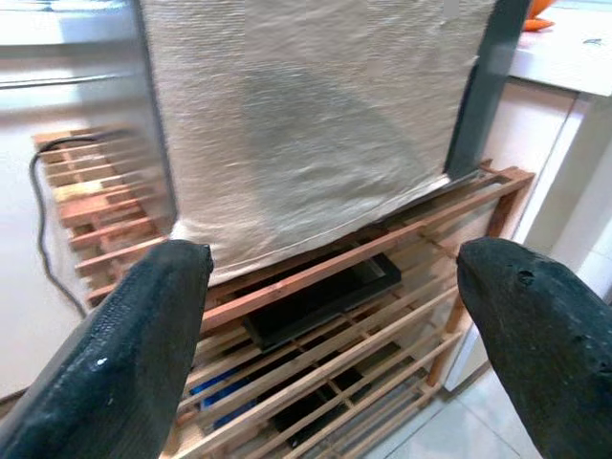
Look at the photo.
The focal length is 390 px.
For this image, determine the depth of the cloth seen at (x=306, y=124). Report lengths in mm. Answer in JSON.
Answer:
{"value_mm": 305}
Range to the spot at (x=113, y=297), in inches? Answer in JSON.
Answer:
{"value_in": 2.7}
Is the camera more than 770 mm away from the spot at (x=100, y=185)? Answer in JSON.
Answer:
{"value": false}
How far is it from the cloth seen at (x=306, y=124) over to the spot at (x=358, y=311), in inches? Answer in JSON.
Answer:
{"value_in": 14.4}
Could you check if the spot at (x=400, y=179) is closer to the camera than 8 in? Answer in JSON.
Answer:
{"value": false}
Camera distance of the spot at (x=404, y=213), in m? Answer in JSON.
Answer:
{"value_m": 0.473}
